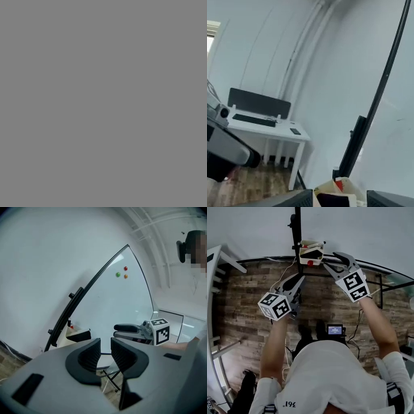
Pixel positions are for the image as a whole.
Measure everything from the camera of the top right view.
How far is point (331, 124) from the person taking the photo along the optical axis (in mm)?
1096

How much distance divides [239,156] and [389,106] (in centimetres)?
28.3

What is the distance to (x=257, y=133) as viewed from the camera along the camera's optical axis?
1.047 m

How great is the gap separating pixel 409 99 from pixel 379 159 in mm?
141

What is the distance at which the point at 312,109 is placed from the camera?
1616 mm

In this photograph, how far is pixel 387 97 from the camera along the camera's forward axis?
23.0 cm

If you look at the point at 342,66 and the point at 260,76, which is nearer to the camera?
the point at 342,66

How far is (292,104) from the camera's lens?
5.658ft

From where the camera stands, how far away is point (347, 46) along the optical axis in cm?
130.9

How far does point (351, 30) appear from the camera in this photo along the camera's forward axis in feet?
4.573

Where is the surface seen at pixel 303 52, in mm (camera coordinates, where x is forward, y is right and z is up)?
(1725, -117, 729)

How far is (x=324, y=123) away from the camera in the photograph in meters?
1.236

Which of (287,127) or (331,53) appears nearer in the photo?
(287,127)

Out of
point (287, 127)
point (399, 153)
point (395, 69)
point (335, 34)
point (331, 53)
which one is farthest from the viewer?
point (335, 34)

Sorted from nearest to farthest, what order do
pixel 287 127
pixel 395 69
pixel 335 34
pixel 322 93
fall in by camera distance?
1. pixel 395 69
2. pixel 287 127
3. pixel 322 93
4. pixel 335 34

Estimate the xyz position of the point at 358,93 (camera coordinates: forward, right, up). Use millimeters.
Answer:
(879, 374, 91)

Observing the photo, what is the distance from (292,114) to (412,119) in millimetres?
1685

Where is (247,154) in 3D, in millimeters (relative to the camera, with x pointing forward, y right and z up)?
(139, -84, -60)

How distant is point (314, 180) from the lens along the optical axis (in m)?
1.119

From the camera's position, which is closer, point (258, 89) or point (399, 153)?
point (399, 153)

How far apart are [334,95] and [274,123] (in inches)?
28.61

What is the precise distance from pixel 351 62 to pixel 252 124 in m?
1.140

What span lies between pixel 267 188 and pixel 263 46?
5.914 ft
